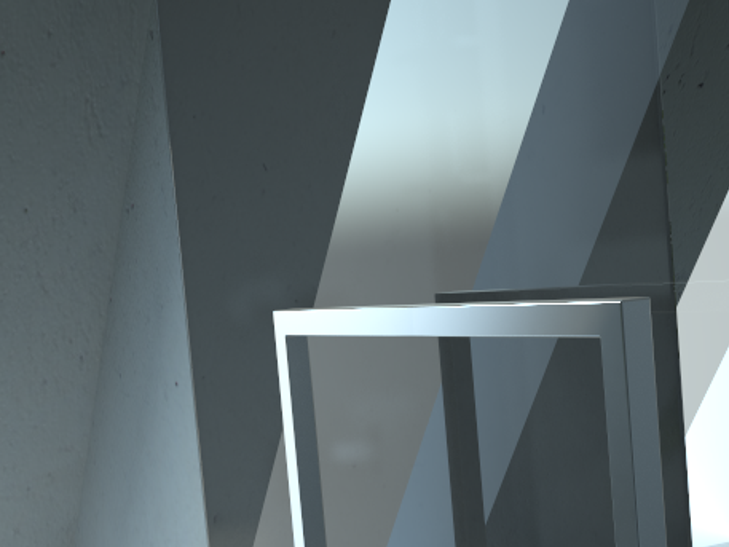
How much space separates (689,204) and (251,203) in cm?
88

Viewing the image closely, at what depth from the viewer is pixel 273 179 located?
1.94 meters

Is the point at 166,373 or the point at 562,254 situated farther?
the point at 166,373

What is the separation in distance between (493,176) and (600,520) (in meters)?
0.37

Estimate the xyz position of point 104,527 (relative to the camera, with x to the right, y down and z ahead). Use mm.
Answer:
(-508, 495, 2712)

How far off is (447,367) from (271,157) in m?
0.48

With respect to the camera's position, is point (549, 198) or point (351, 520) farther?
point (351, 520)

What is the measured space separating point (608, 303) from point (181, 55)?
119 centimetres

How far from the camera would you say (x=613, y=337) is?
3.75 feet

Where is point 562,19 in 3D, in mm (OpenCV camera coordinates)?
(185, -238, 1377)

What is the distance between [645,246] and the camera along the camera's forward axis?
4.26ft

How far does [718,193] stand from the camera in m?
1.22

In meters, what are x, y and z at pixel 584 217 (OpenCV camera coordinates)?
(0.21, -0.05, 1.37)

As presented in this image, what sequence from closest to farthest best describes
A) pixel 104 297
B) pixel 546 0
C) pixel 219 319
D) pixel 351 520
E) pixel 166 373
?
pixel 546 0, pixel 351 520, pixel 219 319, pixel 166 373, pixel 104 297

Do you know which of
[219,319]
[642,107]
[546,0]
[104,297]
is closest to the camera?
[642,107]

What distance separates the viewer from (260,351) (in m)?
2.02

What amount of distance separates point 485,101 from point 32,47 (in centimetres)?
97

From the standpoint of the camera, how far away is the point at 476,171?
59.8 inches

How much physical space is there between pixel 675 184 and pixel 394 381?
0.54 m

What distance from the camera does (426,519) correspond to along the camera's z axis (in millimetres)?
1660

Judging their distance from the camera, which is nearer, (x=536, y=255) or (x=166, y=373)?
(x=536, y=255)

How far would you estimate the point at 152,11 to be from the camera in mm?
2262

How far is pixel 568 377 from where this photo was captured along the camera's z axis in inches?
55.4
